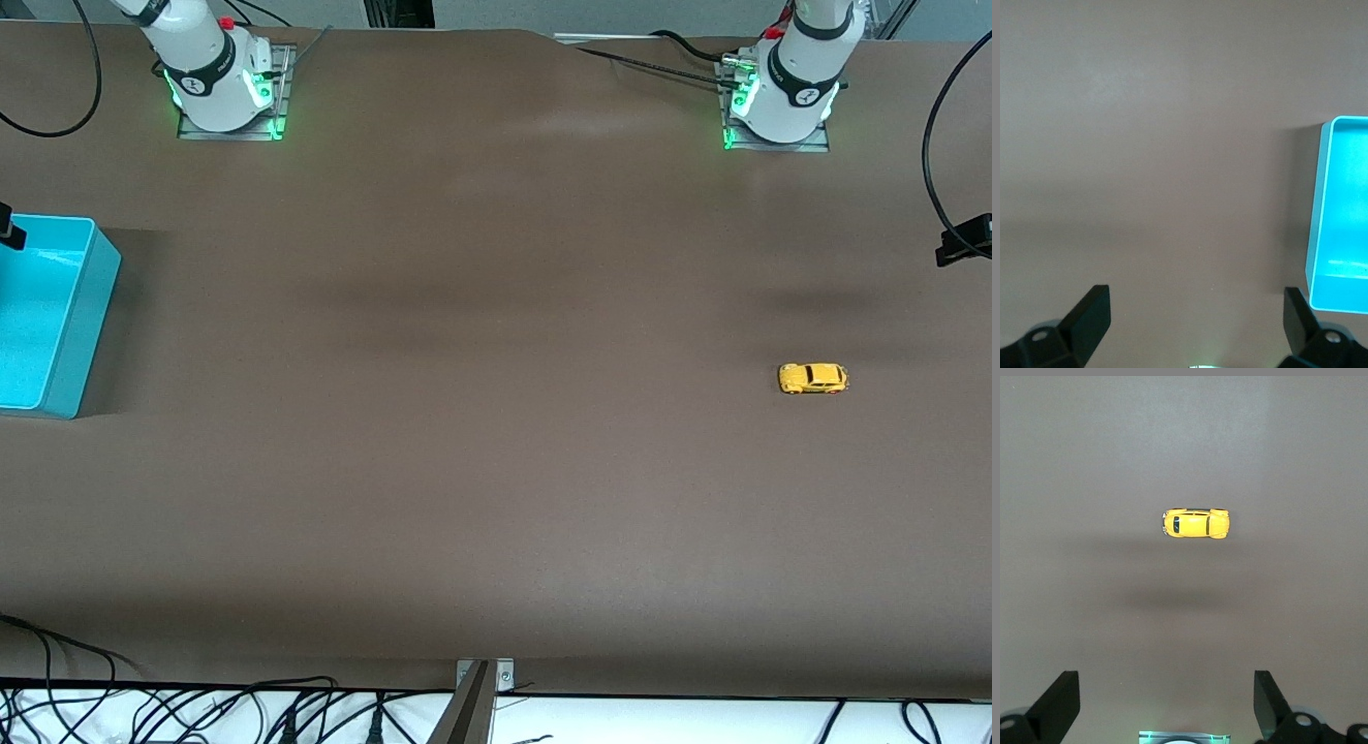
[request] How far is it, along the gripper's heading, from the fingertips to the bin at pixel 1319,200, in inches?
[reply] 12.4 inches
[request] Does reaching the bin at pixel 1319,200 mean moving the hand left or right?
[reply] right
